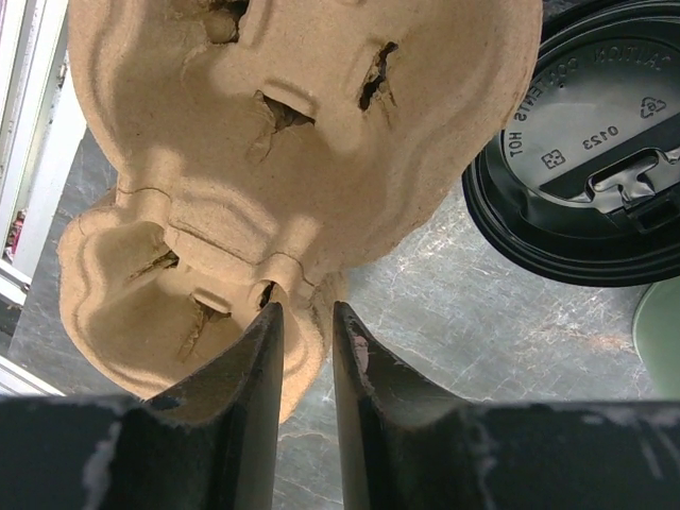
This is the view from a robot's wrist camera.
Does the pulp cup carrier at <121, 276> appear deeper in the image than the spot at <519, 425>? Format: JSON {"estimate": true}
Relative to the spot at <52, 248>, how far back does the spot at <311, 480> sit (m)? Format: JSON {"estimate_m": 0.09}
Please tell me whether the spot at <407, 194> or the spot at <664, 233> is farther from the camera. Format: JSON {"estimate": "spot at <664, 233>"}
How far back from the lens is the spot at <559, 48> (m)? Format: JSON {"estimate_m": 0.14}
